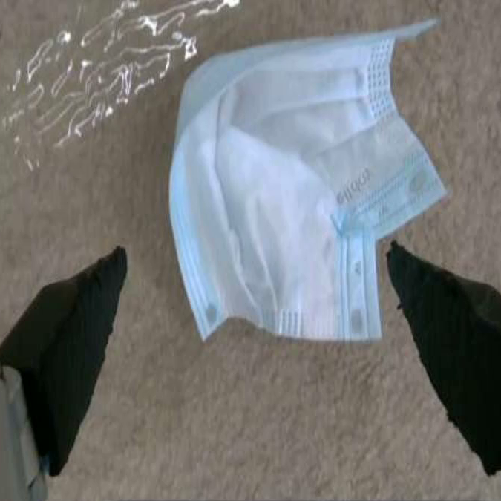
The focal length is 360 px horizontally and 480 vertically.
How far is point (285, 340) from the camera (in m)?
0.180
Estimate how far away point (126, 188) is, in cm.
16.8
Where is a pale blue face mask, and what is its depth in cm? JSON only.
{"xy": [286, 223], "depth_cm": 14.5}
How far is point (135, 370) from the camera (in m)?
0.178
